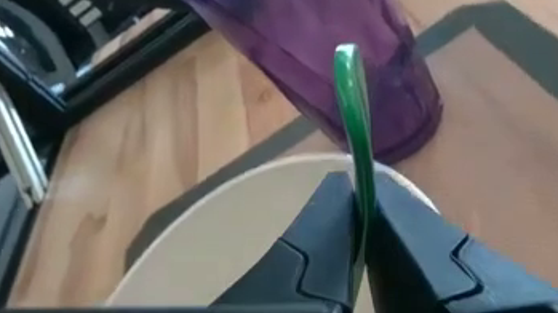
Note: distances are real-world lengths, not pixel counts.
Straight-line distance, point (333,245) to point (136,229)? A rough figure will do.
~13 inches
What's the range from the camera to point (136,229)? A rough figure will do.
~15 inches
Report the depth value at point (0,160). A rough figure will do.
~25 inches
